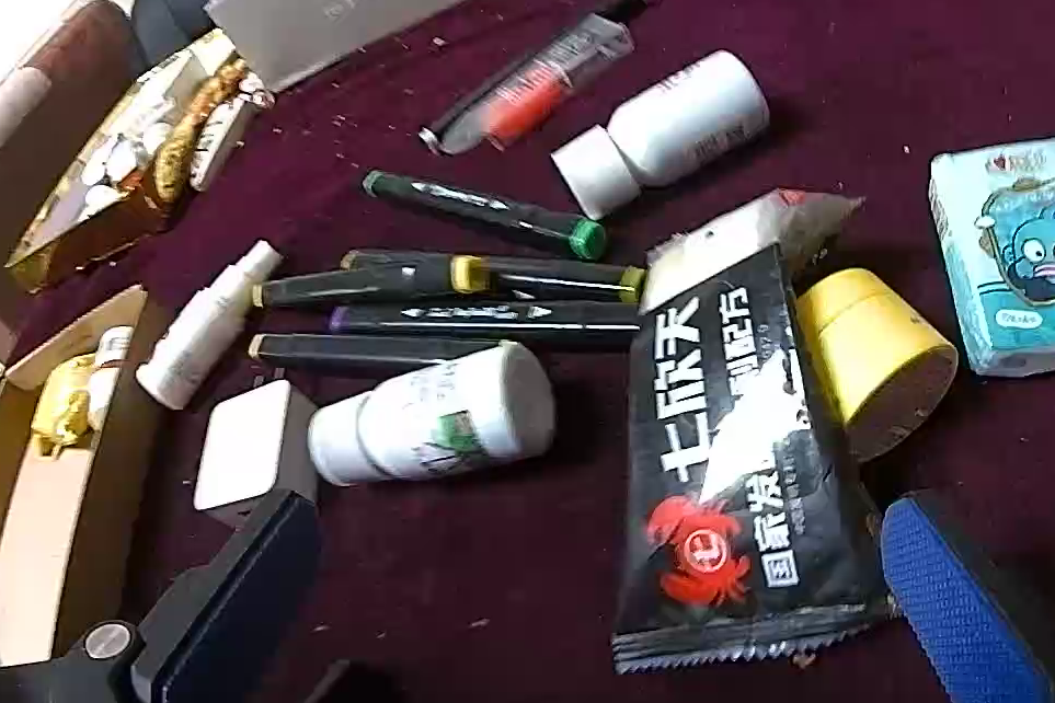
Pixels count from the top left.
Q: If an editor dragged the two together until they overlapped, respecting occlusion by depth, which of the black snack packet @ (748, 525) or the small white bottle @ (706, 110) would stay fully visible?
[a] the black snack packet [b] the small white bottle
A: [a] the black snack packet
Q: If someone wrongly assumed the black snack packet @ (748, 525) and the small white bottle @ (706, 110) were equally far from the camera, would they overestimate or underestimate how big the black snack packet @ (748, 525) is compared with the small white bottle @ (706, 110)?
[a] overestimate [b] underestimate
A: [a] overestimate
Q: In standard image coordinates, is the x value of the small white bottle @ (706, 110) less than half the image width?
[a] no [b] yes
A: [a] no
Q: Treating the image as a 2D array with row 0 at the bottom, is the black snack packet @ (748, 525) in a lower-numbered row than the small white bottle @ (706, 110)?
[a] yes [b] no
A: [a] yes
